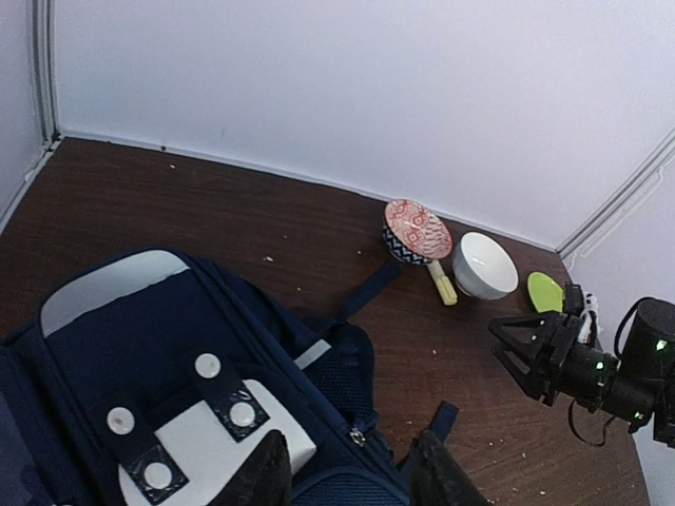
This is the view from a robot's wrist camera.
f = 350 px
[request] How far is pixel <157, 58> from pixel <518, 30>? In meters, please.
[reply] Around 0.538 m.
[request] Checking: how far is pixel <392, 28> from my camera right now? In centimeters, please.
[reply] Close to 41.9 cm.
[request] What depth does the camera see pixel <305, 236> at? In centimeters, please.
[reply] About 49.9 cm from the camera.
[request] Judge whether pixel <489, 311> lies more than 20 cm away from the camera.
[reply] yes
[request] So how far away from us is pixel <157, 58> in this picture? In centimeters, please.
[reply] The depth is 39.9 cm.
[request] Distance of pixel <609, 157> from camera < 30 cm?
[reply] no
